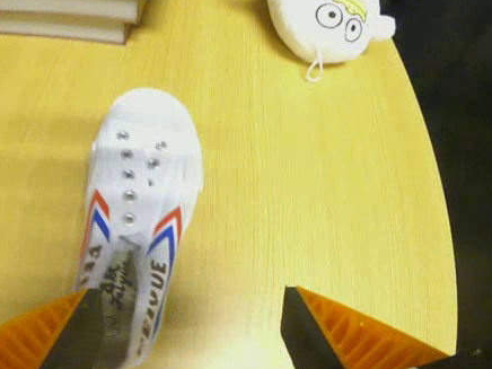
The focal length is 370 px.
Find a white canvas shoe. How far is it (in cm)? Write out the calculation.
Position in the image: (139, 186)
Endpoints: (84, 227), (182, 238)
Span in the image = √((182 − 84)² + (238 − 227)²) = 99 px
Real span ≈ 6.6 cm
Distance from the camera = focal length × real span ÷ span in the image = 370 × 6.6 ÷ 99 = 24.7 cm
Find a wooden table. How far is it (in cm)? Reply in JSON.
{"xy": [324, 186], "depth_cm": 32.5}
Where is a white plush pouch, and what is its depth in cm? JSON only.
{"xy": [324, 0], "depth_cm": 34.7}
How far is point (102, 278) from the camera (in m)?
0.216
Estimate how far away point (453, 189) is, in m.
0.682
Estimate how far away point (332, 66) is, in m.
0.408
